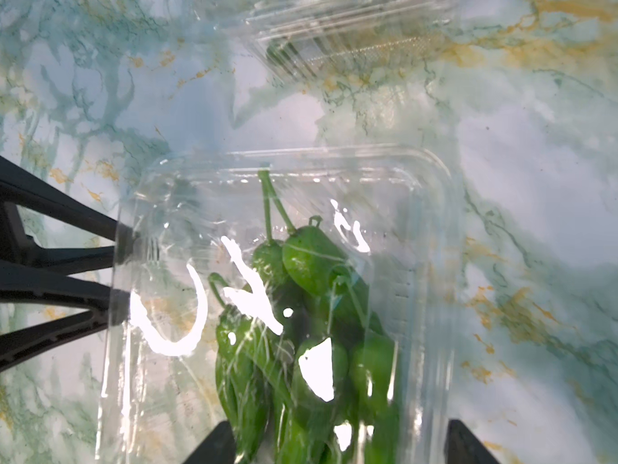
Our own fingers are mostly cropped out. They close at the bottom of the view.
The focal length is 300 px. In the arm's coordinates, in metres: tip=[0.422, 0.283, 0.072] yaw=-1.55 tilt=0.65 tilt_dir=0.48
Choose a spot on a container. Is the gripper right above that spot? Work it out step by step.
Container: pixel (379, 200)
Spot straight below the gripper: (370, 387)
Offset right in the image ≈ 0.006 m
Offset up in the image ≈ 0.088 m
Image right, in the arm's axes = (cos(yaw), sin(yaw)) = (cos(-1.55), sin(-1.55)) = (0.021, -1.000)
Image up, in the arm's axes = (-sin(yaw), cos(yaw)) = (1.000, 0.021)
Move = offset right × image right + offset up × image up = 0.006 × (0.021, -1.000) + 0.088 × (1.000, 0.021) = (0.088, -0.004) m
New position = tip + move = (0.422, 0.283) + (0.088, -0.004) = (0.510, 0.279) m
Distance to move = √(0.088² + (-0.004)²) = 0.088 m
Lined up (within 0.02 m)? 0.088 ≥ 0.02, so no
